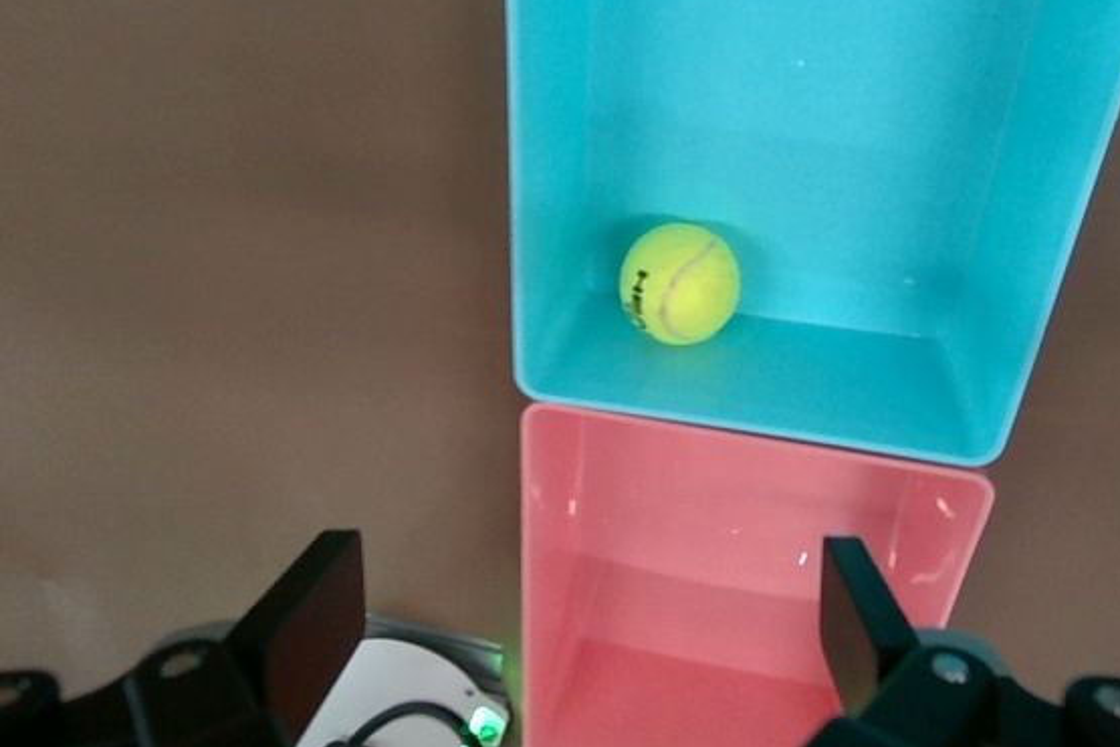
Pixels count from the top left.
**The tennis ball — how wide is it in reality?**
~2.5 in

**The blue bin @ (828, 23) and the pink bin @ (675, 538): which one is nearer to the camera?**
the blue bin

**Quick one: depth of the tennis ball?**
~16.2 in

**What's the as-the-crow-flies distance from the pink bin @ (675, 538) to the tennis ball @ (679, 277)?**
~9.0 in

